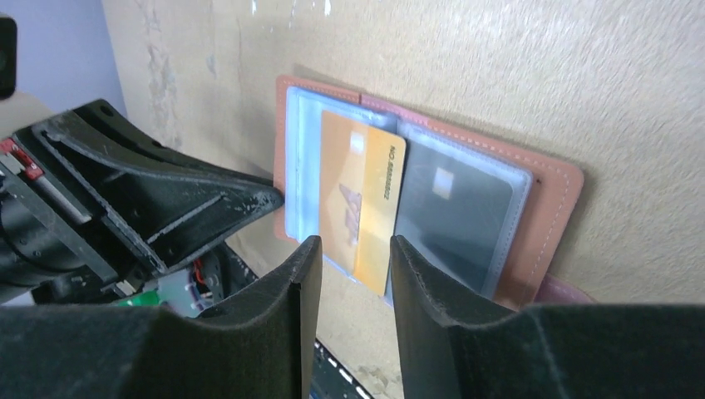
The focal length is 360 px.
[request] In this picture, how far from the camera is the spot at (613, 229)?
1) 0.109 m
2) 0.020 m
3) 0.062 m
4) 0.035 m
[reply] 1
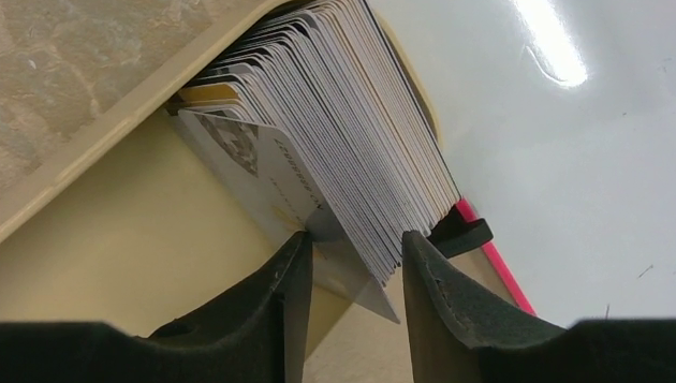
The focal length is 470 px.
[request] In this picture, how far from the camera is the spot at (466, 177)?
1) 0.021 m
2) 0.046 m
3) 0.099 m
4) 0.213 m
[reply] 4
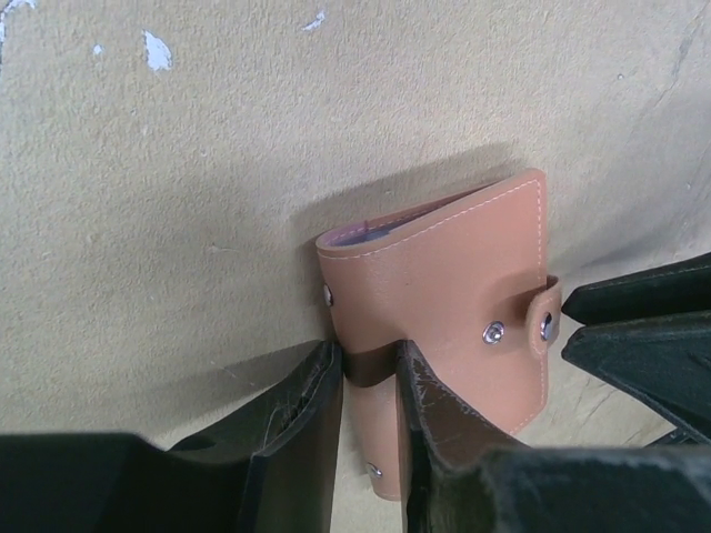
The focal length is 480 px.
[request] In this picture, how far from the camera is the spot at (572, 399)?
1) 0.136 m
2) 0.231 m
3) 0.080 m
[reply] 2
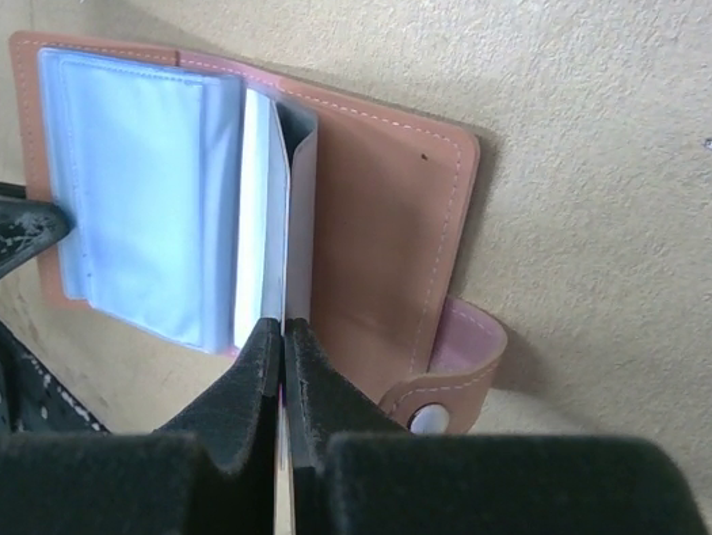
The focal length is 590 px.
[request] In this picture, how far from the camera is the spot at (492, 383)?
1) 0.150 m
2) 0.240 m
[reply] 1
